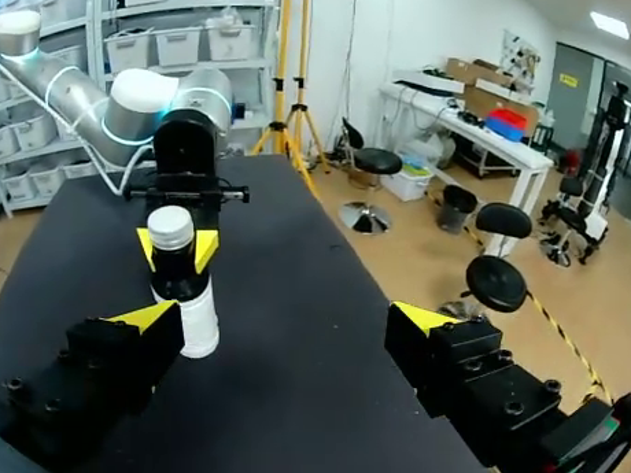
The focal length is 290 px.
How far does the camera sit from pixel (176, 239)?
~21.6cm

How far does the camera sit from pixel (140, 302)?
~36.3cm

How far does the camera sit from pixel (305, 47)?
~173.3cm

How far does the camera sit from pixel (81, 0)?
~84.9cm

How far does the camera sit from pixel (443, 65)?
~256.6cm

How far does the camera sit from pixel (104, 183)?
~60.9cm

